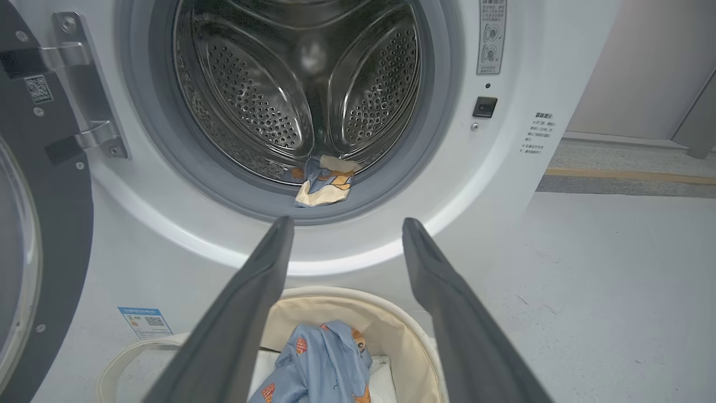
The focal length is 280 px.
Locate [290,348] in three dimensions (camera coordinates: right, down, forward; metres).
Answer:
(-0.095, 0.215, 0.390)

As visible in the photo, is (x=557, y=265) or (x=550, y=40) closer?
(x=550, y=40)

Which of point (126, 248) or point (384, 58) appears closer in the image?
point (126, 248)

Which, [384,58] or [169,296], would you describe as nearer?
[169,296]

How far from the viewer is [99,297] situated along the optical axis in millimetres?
432

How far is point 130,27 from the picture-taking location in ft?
0.773

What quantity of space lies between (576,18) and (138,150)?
1.547 feet

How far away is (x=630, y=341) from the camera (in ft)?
2.055

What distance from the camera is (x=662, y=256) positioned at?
35.12 inches

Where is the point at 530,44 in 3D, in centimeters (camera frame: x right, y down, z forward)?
(16.8, -14.8, 26.0)

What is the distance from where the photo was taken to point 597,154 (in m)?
1.348

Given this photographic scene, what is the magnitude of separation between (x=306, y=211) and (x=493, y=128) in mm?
257

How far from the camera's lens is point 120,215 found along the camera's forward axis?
335 mm

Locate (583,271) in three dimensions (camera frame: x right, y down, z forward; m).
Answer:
(0.683, 0.223, 0.816)

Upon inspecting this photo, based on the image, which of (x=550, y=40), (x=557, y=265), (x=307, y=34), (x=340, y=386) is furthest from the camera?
(x=557, y=265)

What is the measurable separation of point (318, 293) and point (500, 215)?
0.288m

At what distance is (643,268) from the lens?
842 mm

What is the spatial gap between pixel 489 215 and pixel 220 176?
1.182 feet

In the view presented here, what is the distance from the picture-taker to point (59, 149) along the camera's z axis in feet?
0.780

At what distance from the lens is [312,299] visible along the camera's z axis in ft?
1.397

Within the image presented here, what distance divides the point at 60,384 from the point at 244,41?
749mm

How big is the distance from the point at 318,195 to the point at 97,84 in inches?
10.43

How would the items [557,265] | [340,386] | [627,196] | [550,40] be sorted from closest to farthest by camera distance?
[550,40] → [340,386] → [557,265] → [627,196]
